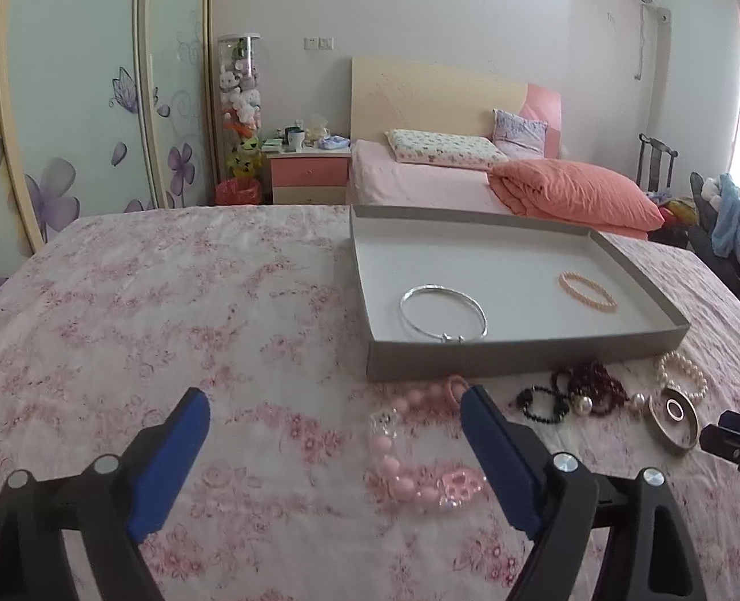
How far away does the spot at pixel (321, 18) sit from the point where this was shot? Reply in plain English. Estimated at 159 cm.
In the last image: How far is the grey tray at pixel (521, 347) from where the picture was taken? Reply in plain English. Roughly 21 cm.
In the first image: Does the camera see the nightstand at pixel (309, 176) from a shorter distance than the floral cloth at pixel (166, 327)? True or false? false
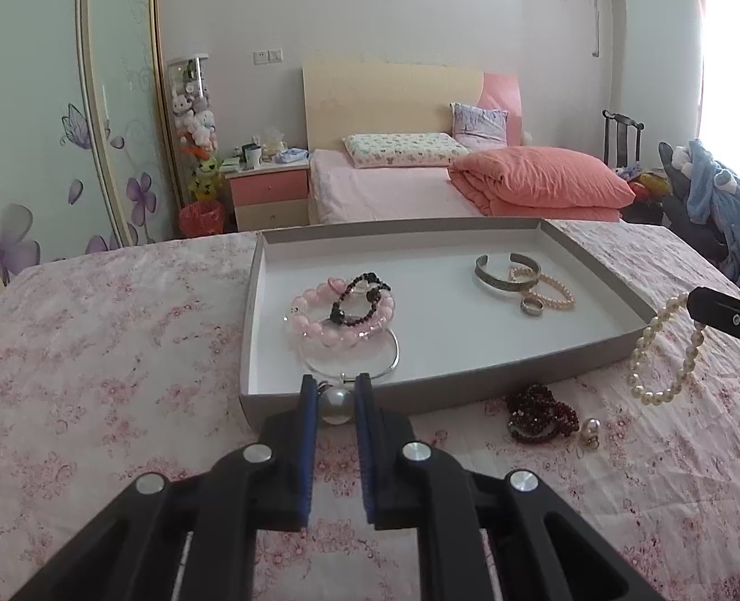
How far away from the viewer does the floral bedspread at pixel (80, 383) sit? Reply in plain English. 20 cm from the camera.
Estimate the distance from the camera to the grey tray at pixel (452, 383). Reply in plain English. Roughly 18 cm from the viewpoint.
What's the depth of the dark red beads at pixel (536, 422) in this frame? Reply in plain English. That's 19 cm.
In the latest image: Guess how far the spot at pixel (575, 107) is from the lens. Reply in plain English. Roughly 218 cm.
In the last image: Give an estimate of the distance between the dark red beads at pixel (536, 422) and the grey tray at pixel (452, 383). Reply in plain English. I get 6 cm.
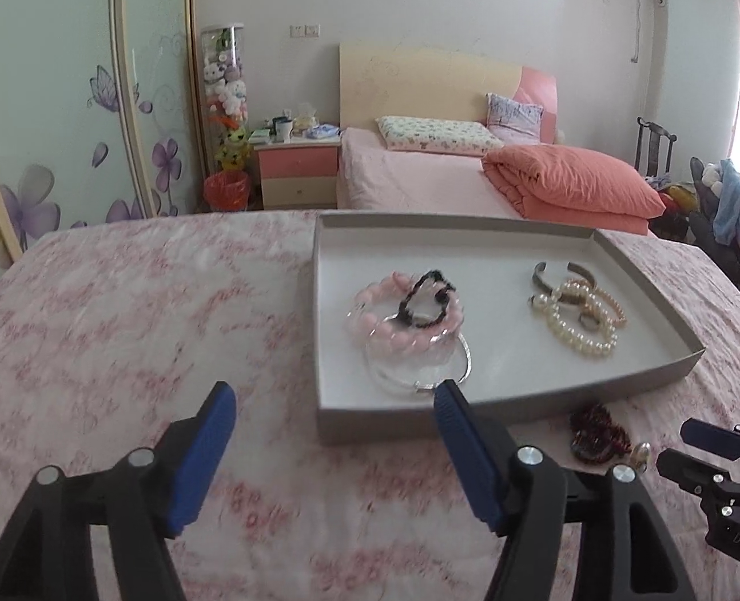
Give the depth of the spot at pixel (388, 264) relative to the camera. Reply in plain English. Its depth is about 31 cm.
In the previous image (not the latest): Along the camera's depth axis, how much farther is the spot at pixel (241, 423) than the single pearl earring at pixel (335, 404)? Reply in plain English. The gap is 7 cm.
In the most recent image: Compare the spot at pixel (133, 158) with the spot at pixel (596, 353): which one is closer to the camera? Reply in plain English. The spot at pixel (596, 353) is nearer.
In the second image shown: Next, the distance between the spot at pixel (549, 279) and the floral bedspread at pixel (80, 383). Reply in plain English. Best guess: 43 cm.
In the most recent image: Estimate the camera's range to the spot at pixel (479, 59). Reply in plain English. Its depth is about 173 cm.
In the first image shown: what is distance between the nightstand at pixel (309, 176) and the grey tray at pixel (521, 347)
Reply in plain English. About 184 cm.
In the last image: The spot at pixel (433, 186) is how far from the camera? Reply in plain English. Close to 130 cm.
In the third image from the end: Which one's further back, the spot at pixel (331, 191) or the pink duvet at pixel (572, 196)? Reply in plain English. The spot at pixel (331, 191), it's more distant.
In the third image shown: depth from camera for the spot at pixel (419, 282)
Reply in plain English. Roughly 27 cm.
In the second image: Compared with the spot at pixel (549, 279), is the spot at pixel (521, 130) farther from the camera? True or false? true
